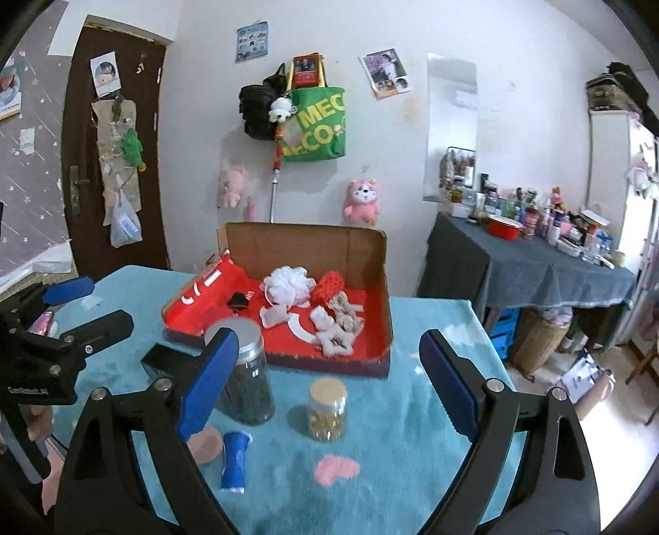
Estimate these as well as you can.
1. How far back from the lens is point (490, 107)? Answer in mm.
1005 millimetres
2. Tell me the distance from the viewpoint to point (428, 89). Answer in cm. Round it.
104 centimetres
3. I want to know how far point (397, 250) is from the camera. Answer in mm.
1419 millimetres
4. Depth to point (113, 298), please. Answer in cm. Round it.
46 centimetres
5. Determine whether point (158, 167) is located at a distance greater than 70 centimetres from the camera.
Yes
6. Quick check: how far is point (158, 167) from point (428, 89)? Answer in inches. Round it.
71 inches
